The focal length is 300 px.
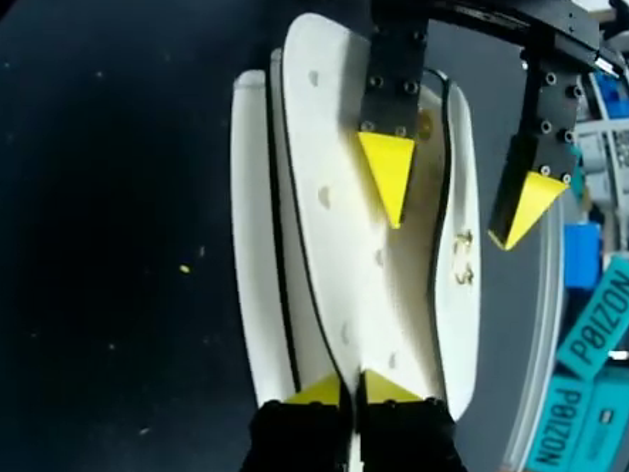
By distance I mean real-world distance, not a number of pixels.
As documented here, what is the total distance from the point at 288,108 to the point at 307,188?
0.03m

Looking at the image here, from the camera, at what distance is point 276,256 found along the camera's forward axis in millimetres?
133

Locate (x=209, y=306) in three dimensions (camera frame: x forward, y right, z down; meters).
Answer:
(0.121, -0.046, 0.029)

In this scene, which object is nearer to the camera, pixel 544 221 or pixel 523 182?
pixel 523 182

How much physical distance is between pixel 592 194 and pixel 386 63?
111.41 inches

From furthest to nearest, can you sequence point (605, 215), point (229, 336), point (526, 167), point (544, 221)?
point (605, 215), point (544, 221), point (229, 336), point (526, 167)

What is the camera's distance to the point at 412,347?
0.13m

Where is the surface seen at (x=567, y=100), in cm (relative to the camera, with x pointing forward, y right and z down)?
(8.2, 10.0, -6.0)

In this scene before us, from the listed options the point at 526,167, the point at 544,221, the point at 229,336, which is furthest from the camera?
the point at 544,221

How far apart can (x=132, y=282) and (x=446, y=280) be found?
13.6cm

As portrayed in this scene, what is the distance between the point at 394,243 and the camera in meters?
0.13

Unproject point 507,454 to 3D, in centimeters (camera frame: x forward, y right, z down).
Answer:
(61.7, 58.9, 68.7)

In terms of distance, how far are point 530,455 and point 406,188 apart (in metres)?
1.06

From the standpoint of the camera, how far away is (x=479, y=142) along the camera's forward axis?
281 mm

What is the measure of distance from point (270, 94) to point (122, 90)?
0.07m

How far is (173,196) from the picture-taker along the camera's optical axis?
11.5 centimetres

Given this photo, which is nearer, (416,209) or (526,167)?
(526,167)

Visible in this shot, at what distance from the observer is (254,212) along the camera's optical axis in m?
0.13

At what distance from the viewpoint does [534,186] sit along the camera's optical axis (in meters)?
0.10

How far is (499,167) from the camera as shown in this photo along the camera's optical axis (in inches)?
12.30

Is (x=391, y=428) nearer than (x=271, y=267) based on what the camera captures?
Yes

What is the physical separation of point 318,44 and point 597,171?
2897 millimetres

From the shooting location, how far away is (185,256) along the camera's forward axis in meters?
0.12
